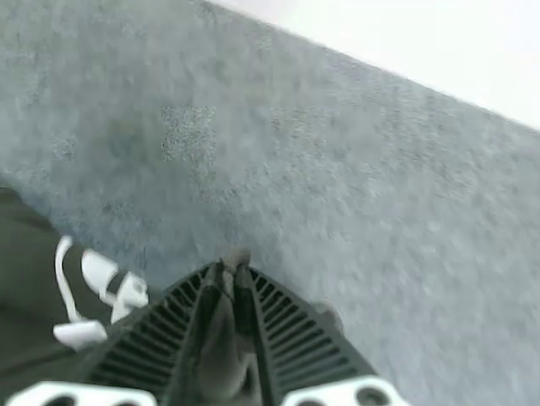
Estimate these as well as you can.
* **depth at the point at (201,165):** 28.9cm.
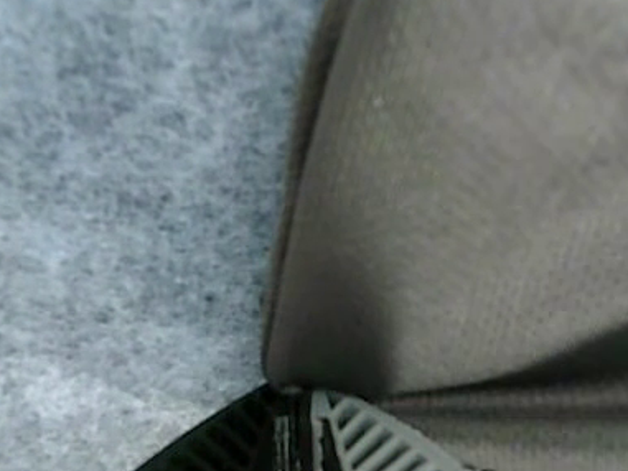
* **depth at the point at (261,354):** 11.4cm.
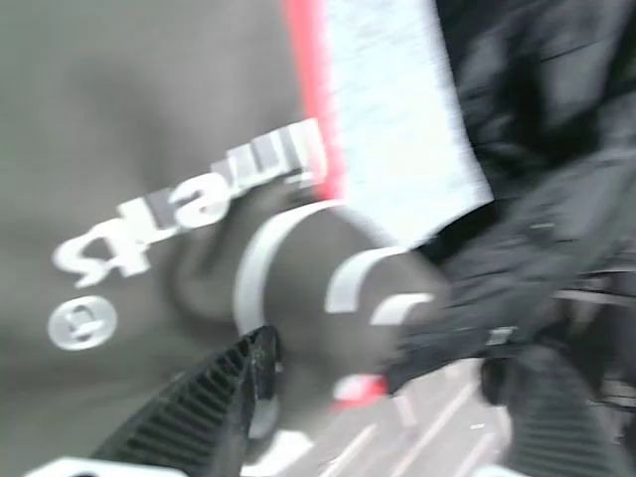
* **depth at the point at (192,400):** 9.0cm.
